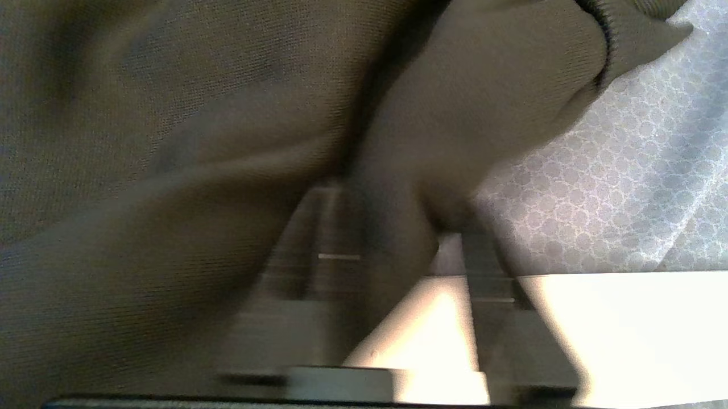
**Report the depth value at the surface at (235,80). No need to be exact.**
around 11 cm

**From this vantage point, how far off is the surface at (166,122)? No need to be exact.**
around 11 cm

